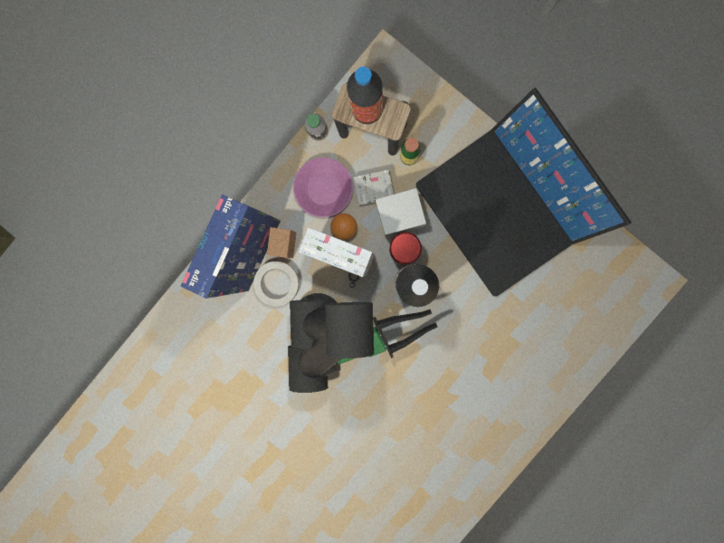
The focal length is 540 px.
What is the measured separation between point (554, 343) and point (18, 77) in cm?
234.3

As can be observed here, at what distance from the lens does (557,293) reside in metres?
1.327

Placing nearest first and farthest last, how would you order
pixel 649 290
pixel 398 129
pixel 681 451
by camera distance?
pixel 398 129
pixel 649 290
pixel 681 451

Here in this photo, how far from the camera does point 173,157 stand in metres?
2.234

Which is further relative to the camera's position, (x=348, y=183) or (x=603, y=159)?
(x=603, y=159)

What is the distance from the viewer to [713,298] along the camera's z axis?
213.8 cm

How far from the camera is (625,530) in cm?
216.2

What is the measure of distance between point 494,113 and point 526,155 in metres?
0.992

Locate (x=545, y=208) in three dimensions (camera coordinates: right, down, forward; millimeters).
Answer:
(445, -153, 1315)

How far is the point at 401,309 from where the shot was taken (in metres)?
1.345

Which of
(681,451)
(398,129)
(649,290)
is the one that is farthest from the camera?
(681,451)

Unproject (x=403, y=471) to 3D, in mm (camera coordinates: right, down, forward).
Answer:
(103, 500, 1348)

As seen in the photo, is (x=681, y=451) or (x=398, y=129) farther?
(x=681, y=451)

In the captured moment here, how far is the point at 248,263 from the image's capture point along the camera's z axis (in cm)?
123.5

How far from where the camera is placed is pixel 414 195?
1.244 meters

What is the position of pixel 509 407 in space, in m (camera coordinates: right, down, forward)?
(0.363, 0.336, 1.335)

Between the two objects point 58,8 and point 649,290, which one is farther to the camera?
point 58,8

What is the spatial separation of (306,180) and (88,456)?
2.952 feet

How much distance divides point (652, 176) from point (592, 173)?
1.245 metres

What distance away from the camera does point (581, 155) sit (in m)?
1.113

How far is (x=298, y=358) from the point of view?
1.254 meters

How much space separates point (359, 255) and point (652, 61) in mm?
1729

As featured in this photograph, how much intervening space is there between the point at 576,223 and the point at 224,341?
89.7 cm
